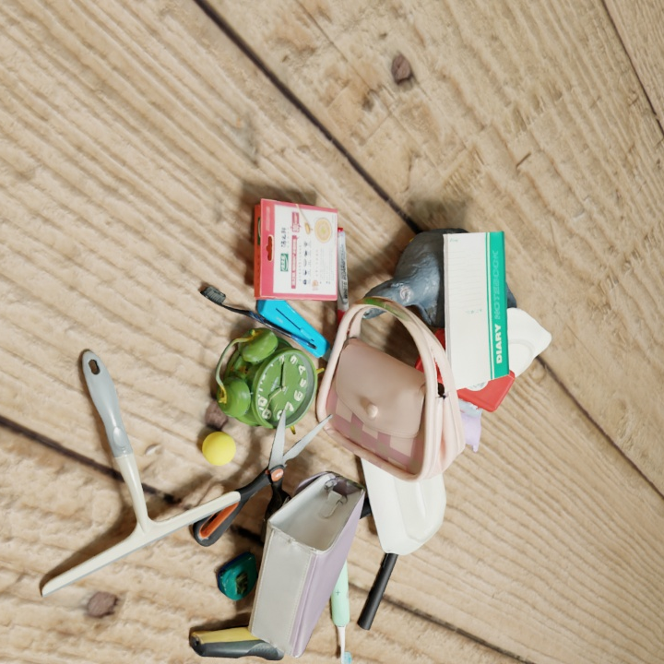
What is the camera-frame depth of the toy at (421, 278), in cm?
119.8
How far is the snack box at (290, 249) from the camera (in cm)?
100.7
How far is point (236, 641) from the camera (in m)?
1.09
